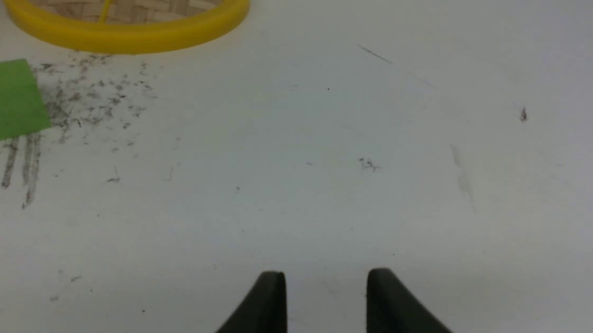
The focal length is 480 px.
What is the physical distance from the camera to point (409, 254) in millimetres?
263

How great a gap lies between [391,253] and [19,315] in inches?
7.26

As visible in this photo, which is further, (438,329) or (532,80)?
(532,80)

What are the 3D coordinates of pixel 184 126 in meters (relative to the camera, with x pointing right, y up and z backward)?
(-0.076, 0.027, -0.330)

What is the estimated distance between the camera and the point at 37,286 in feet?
0.76

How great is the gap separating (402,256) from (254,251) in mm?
81

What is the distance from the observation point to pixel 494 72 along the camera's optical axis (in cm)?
41.6

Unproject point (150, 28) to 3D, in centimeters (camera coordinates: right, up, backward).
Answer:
(-11.5, 11.0, -38.9)

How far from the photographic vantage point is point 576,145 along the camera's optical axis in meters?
0.35

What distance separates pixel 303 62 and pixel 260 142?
0.360 ft

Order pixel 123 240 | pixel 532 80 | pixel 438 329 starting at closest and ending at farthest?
pixel 438 329
pixel 123 240
pixel 532 80

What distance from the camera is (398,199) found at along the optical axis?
0.29 metres

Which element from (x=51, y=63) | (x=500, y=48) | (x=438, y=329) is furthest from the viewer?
(x=500, y=48)

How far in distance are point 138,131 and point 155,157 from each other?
3.0 centimetres

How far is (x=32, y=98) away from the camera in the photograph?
0.30 m

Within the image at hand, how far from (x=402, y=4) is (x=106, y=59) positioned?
298mm

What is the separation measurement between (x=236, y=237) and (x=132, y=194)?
68 millimetres

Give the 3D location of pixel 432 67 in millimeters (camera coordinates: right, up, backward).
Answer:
(117, 85, -414)

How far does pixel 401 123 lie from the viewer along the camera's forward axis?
0.35 m

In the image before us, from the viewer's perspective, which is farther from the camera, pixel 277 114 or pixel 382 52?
pixel 382 52

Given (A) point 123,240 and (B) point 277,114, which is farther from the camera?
(B) point 277,114

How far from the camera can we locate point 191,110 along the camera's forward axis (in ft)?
1.13

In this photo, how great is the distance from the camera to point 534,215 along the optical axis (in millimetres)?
292
